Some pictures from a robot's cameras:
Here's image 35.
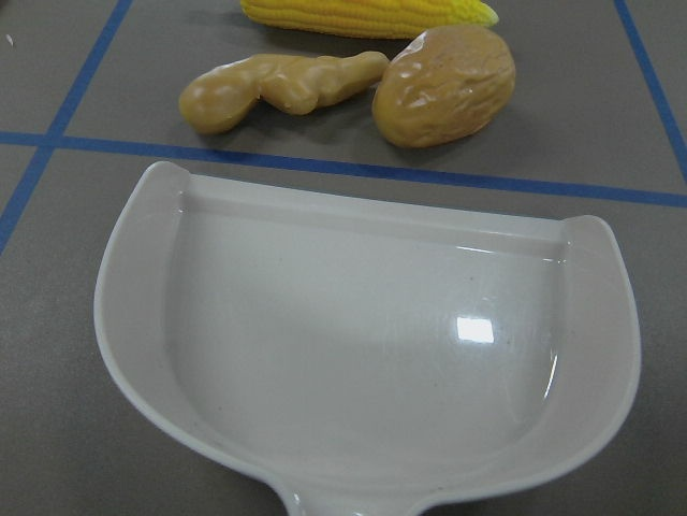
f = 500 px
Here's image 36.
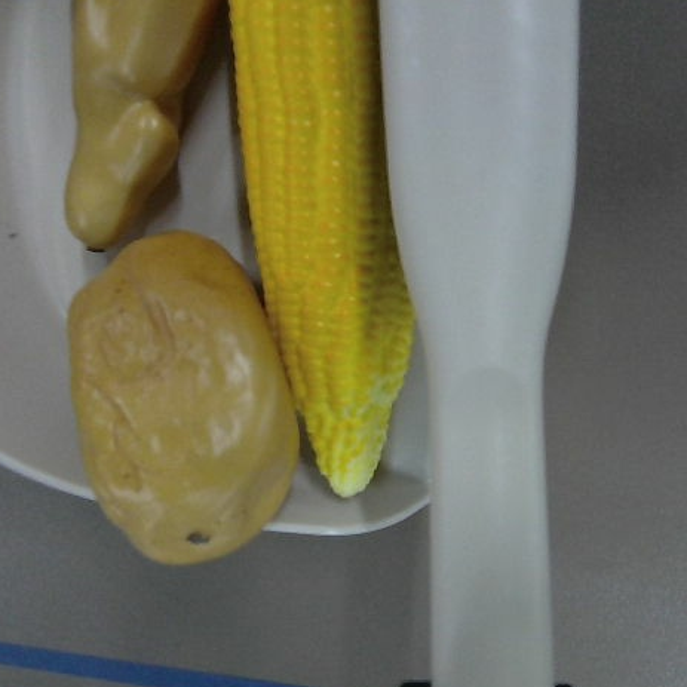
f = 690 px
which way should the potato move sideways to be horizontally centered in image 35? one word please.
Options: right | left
left
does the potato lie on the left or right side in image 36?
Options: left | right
left
